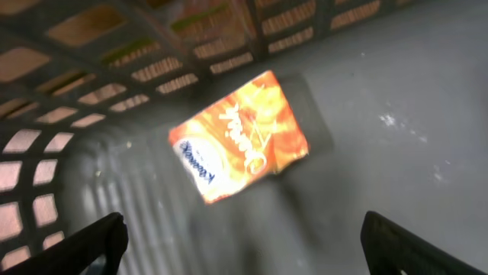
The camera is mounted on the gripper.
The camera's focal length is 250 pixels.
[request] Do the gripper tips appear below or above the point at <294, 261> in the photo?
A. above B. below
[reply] A.
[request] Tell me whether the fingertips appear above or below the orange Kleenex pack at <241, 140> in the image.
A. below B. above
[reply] A.
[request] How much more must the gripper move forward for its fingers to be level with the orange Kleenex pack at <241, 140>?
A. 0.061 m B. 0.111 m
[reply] A.
